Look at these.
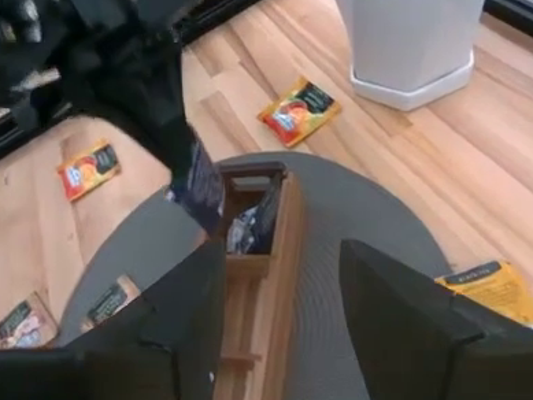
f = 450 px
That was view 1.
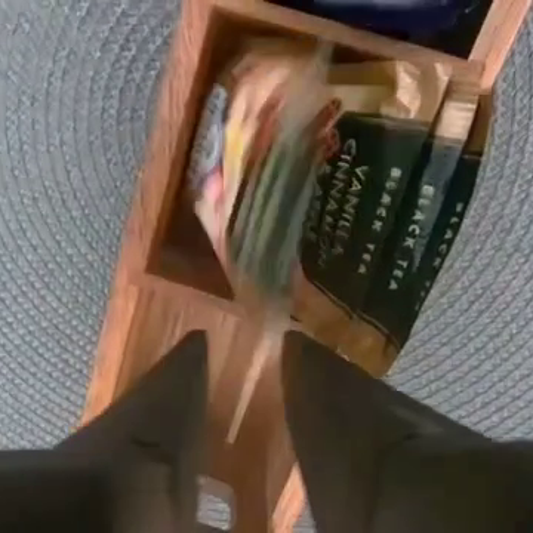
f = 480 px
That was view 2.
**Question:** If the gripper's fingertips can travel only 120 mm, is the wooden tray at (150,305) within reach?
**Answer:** Yep

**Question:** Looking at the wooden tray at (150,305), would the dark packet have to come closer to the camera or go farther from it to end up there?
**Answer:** farther

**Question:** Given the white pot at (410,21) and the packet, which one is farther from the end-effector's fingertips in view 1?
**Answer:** packet

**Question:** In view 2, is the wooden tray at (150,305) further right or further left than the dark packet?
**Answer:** left

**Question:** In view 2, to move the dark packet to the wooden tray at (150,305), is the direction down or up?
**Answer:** down

